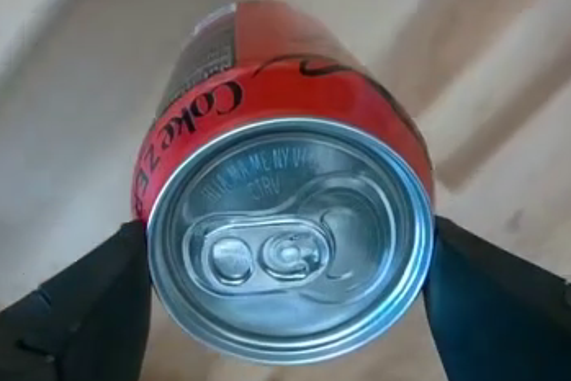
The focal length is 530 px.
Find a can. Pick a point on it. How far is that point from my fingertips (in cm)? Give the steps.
Where the fingertips would meet: pixel (286, 248), depth ~ 11.0 cm
Can: pixel (283, 182), depth ~ 9.4 cm
Ahead = object depth - fingertip depth = 9.4 - 11.0 = -1.6 cm
Right of the fingertips ~ -0.2 cm
Down from the fingertips ~ -1.4 cm
Straight-line distance = sqrt(ahead**2 + right**2 + down**2) = sqrt((-1.6)**2 + (-0.2)**2 + (-1.4)**2) = 2.1 cm
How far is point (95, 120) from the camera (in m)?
0.26
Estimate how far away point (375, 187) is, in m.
0.09
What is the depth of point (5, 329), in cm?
6.3
